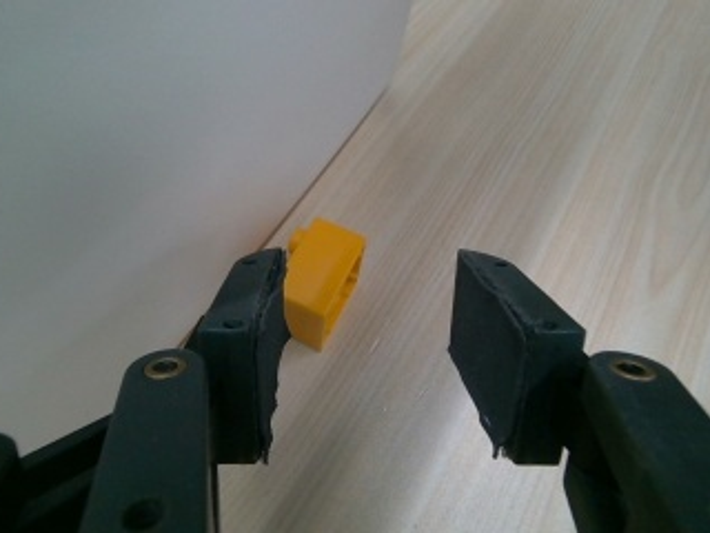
**Question:** For this image, determine the depth of the small orange brick at (327, 285). In centimetres, please. Leave out the unit.
**Answer:** 14.8

**Question:** Does pixel (269, 65) lie farther from the camera than pixel (16, 260)?
**Answer:** yes

**Question:** How much distance separates the camera from pixel (171, 256)? In centimetres, please. Leave out the unit.
**Answer:** 11.1

**Question:** Which has the larger depth value, pixel (531, 143) or pixel (92, 447)?
**Answer:** pixel (531, 143)

**Question:** Not the pixel distance, the real one: how far is pixel (622, 200) from pixel (269, 65)? In centimetres, please. Leave out the unit.
**Answer:** 17.9

